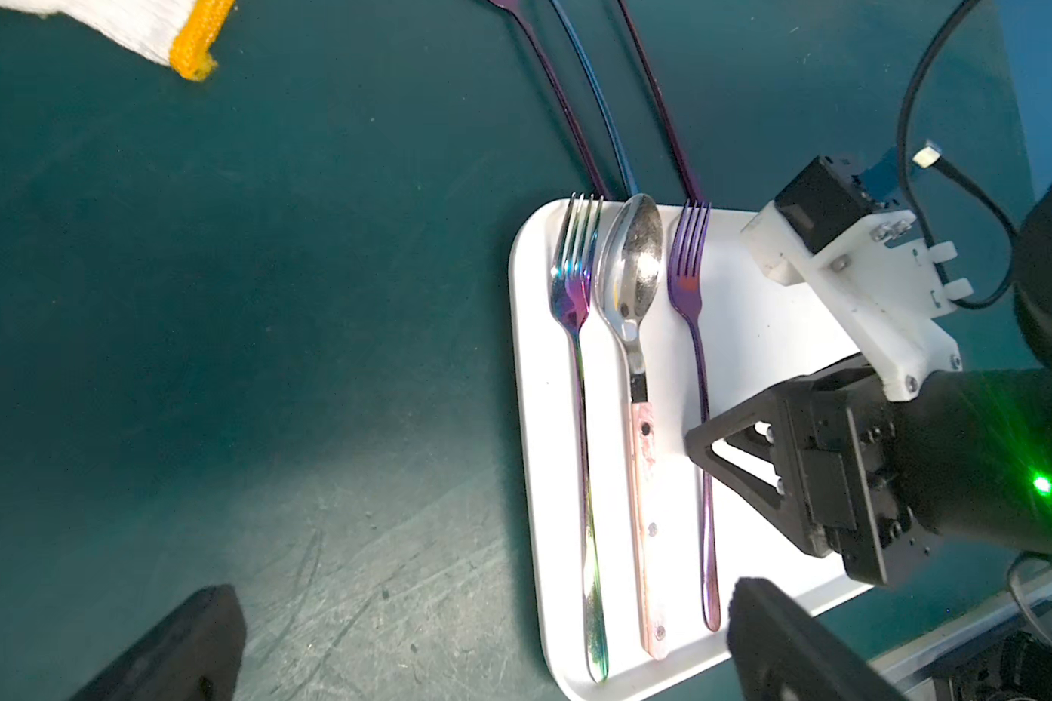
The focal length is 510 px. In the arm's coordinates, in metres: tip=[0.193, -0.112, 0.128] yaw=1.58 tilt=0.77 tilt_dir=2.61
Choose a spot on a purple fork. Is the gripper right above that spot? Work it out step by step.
Purple fork: pixel (687, 282)
Spot straight below the gripper: (355, 470)
Error right in the picture ≈ 0.177 m
Error up in the picture ≈ 0.080 m
Picture right, in the arm's axes = (cos(yaw), sin(yaw)) = (cos(1.58), sin(1.58)) = (-0.009, 1.000)
Picture up, in the arm's axes = (-sin(yaw), cos(yaw)) = (-1.000, -0.009)
Move = error right · picture right + error up · picture up = 0.177 · (-0.009, 1.000) + 0.080 · (-1.000, -0.009) = (-0.082, 0.176) m
Goal = tip + move = (0.193, -0.112) + (-0.082, 0.176) = (0.111, 0.064) m
Length of the move = √((-0.082)² + 0.176²) = 0.194 m
Lined up (within 0.02 m)? 0.194 ≥ 0.02, so no
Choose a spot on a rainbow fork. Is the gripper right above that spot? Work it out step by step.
Rainbow fork: pixel (579, 359)
Spot straight below the gripper: (355, 470)
Error right in the picture ≈ 0.104 m
Error up in the picture ≈ 0.041 m
Picture right, in the arm's axes = (cos(yaw), sin(yaw)) = (cos(1.58), sin(1.58)) = (-0.009, 1.000)
Picture up, in the arm's axes = (-sin(yaw), cos(yaw)) = (-1.000, -0.009)
Move = error right · picture right + error up · picture up = 0.104 · (-0.009, 1.000) + 0.041 · (-1.000, -0.009) = (-0.042, 0.104) m
Goal = tip + move = (0.193, -0.112) + (-0.042, 0.104) = (0.151, -0.008) m
Length of the move = √((-0.042)² + 0.104²) = 0.112 m
Lined up (within 0.02 m)? 0.112 ≥ 0.02, so no
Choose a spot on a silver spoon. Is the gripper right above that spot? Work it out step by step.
Silver spoon: pixel (632, 273)
Spot straight below the gripper: (355, 470)
Error right in the picture ≈ 0.126 m
Error up in the picture ≈ 0.079 m
Picture right, in the arm's axes = (cos(yaw), sin(yaw)) = (cos(1.58), sin(1.58)) = (-0.009, 1.000)
Picture up, in the arm's axes = (-sin(yaw), cos(yaw)) = (-1.000, -0.009)
Move = error right · picture right + error up · picture up = 0.126 · (-0.009, 1.000) + 0.079 · (-1.000, -0.009) = (-0.080, 0.125) m
Goal = tip + move = (0.193, -0.112) + (-0.080, 0.125) = (0.113, 0.013) m
Length of the move = √((-0.080)² + 0.125²) = 0.148 m
Lined up (within 0.02 m)? 0.148 ≥ 0.02, so no
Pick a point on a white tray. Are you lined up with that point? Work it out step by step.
White tray: pixel (767, 313)
Spot straight below the gripper: (355, 470)
Error right in the picture ≈ 0.248 m
Error up in the picture ≈ 0.068 m
Picture right, in the arm's axes = (cos(yaw), sin(yaw)) = (cos(1.58), sin(1.58)) = (-0.009, 1.000)
Picture up, in the arm's axes = (-sin(yaw), cos(yaw)) = (-1.000, -0.009)
Move = error right · picture right + error up · picture up = 0.248 · (-0.009, 1.000) + 0.068 · (-1.000, -0.009) = (-0.070, 0.247) m
Goal = tip + move = (0.193, -0.112) + (-0.070, 0.247) = (0.123, 0.135) m
Length of the move = √((-0.070)² + 0.247²) = 0.257 m
Lined up (within 0.02 m)? 0.257 ≥ 0.02, so no
